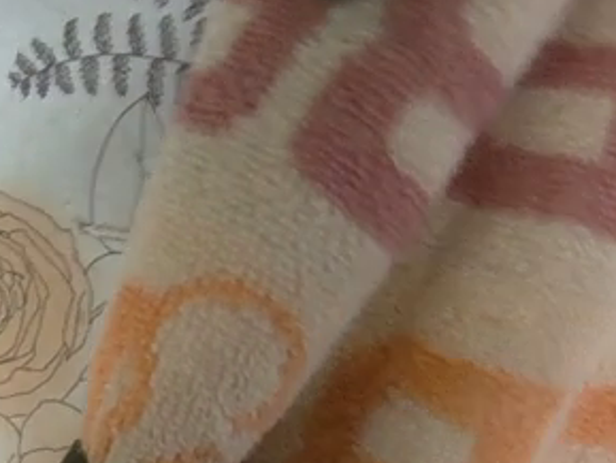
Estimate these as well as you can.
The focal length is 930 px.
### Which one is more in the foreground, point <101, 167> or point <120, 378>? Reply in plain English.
Of the two, point <101, 167> and point <120, 378>, the one nearest the camera is point <120, 378>.

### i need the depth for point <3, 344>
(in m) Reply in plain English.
The picture puts point <3, 344> at a depth of 0.152m.

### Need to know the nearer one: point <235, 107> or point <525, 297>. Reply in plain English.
In the depth comparison of point <235, 107> and point <525, 297>, the closer one is point <235, 107>.

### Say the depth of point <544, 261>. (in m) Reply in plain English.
In camera coordinates, point <544, 261> has a depth of 0.152m.

